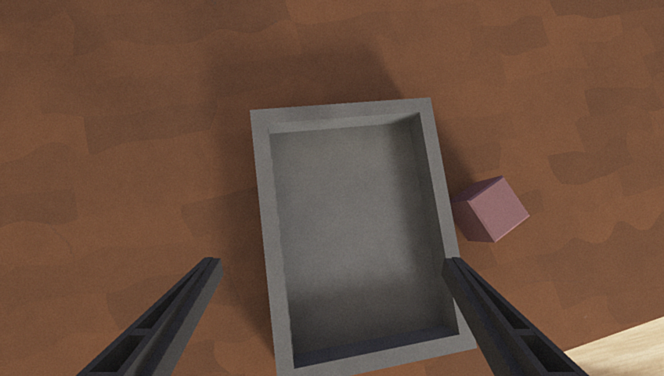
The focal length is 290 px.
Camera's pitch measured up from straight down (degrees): 11
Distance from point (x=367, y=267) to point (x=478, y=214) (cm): 5
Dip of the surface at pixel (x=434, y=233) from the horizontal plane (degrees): 90
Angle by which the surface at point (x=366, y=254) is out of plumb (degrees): 90
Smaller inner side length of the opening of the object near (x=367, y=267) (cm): 6
